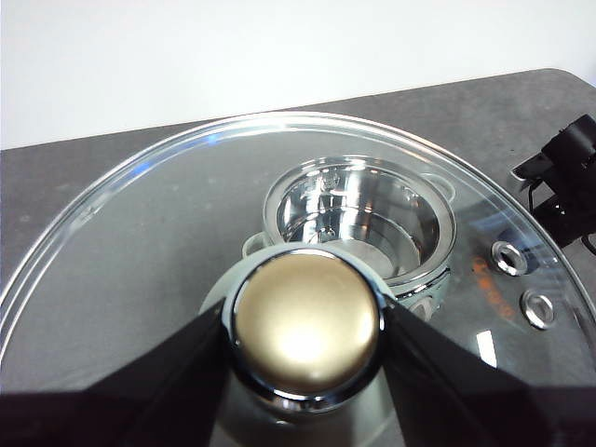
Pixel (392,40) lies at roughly 90.9 centimetres from the camera.
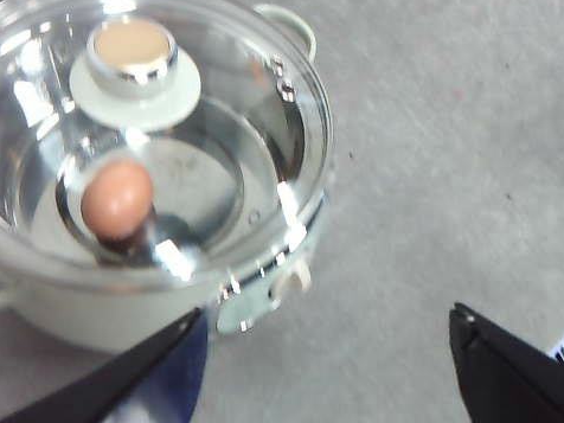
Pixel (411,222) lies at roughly 48.8 centimetres from the camera.
